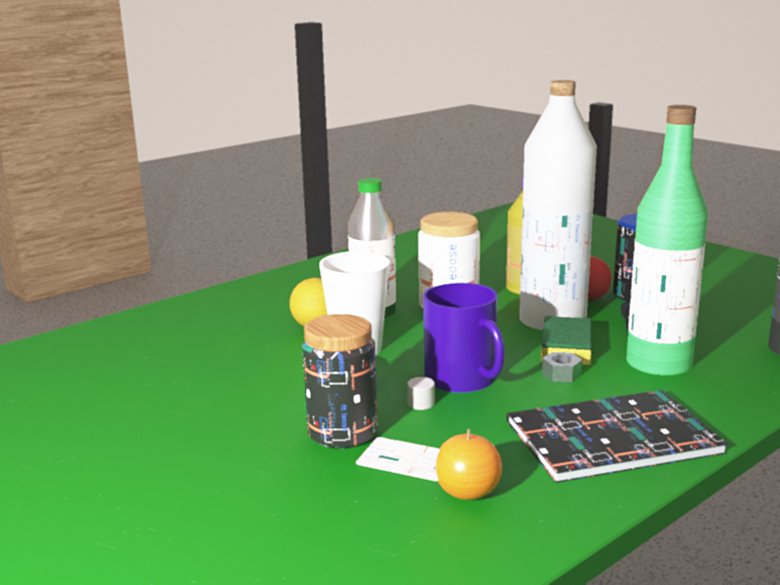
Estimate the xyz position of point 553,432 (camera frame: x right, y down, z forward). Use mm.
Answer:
(164, 140, 930)

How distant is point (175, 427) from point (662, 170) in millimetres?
595

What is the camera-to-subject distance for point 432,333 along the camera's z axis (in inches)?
40.63

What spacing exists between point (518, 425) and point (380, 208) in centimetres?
39.0

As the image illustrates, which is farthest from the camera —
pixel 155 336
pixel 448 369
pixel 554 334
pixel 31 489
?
pixel 155 336

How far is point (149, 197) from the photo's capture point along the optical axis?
4.77 metres

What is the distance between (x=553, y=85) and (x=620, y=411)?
0.41 metres

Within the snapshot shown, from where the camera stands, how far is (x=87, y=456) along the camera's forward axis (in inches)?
36.42

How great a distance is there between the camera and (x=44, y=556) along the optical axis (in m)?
0.78

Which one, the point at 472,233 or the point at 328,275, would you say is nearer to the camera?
the point at 328,275

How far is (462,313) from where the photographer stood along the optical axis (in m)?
1.01

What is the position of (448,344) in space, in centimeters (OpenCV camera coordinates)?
(6.5, 5.7, 102.2)

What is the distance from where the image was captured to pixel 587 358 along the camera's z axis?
109.4 cm

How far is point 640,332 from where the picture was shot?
1.07 m

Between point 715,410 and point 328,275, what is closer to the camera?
point 715,410

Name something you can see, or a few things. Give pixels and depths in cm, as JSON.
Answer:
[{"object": "cup", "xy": [357, 287], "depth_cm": 108.5}, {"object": "nut", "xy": [562, 367], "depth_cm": 105.2}]

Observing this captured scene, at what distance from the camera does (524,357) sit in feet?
3.69

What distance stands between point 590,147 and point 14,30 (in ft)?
8.44
